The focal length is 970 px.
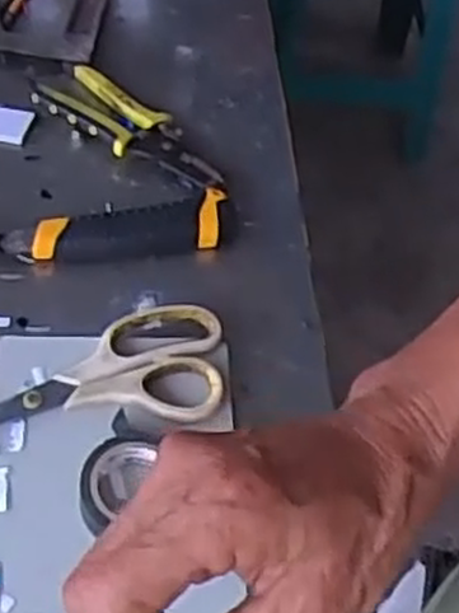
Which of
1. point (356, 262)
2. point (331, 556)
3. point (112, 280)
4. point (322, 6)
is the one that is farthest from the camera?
point (322, 6)

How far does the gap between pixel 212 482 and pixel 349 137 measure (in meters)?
1.477

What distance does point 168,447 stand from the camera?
312 millimetres

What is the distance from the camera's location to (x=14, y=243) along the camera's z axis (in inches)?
24.65

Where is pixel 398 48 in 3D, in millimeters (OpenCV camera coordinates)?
(354, -539, 1995)

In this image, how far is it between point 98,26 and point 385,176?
3.425 ft

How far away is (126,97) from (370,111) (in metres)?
1.115

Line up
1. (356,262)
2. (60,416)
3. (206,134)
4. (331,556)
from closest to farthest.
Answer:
(331,556), (60,416), (206,134), (356,262)

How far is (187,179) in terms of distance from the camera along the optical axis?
679 millimetres

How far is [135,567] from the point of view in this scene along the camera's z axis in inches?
11.11

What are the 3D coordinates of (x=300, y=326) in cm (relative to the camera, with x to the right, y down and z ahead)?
(4.5, 1.2, 62.3)

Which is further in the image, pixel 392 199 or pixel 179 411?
pixel 392 199

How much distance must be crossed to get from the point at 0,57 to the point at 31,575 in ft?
1.344

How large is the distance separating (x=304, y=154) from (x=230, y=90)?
916 millimetres

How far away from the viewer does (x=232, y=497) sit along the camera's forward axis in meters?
0.284

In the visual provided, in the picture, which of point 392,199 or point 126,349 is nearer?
point 126,349

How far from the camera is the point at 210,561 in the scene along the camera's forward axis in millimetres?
284

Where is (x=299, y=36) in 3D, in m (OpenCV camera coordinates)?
(0.140, -0.540, 1.899)

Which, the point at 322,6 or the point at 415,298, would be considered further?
the point at 322,6

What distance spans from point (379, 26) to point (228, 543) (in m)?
1.809

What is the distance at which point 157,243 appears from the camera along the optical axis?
639 millimetres

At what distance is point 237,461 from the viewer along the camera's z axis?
295 mm

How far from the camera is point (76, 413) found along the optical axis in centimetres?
55.1
